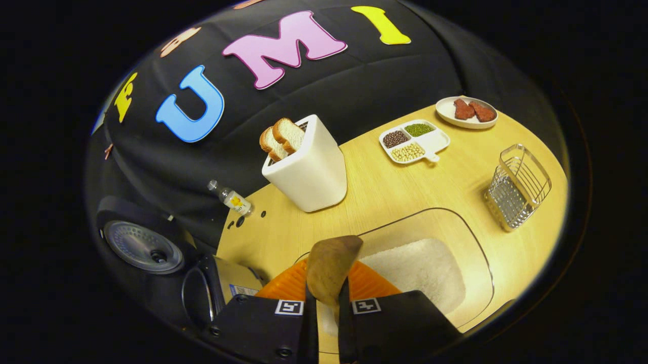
Pixel (372, 89) lies at roughly 19 in from the camera.
Comparing pixel (306, 92) and pixel (335, 221), the smaller distance from the camera belongs to pixel (335, 221).
Pixel (328, 198) has a depth from the camera of 13 in.
Pixel (239, 163) sits 23 in from the camera.
The distance from the camera to pixel (421, 235) is 8 in.
Looking through the camera, pixel (354, 219) is about 12 in away.
